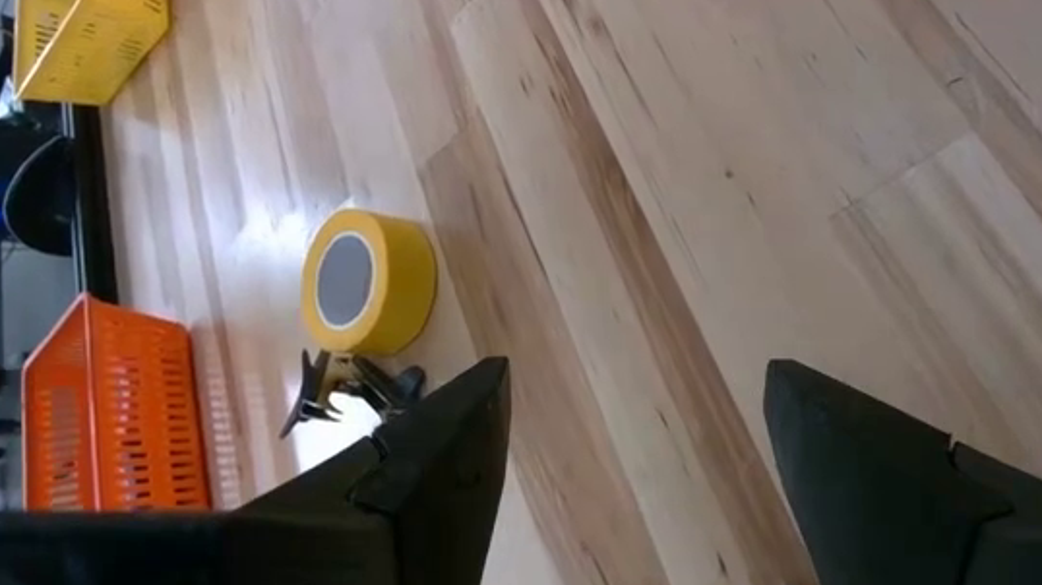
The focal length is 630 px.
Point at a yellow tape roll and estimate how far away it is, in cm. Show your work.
Position in the image: (370, 266)
Edges: (363, 351), (374, 214)
Size in the image = sqrt((374 - 363)^2 + (351 - 214)^2) = 137 px
Physical size: about 5.6 cm
Depth = focal length * physical size / size in the image = 630 * 5.6 / 137 = 25.8 cm
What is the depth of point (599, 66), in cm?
22.7
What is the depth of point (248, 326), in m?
0.354
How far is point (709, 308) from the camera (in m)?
0.193
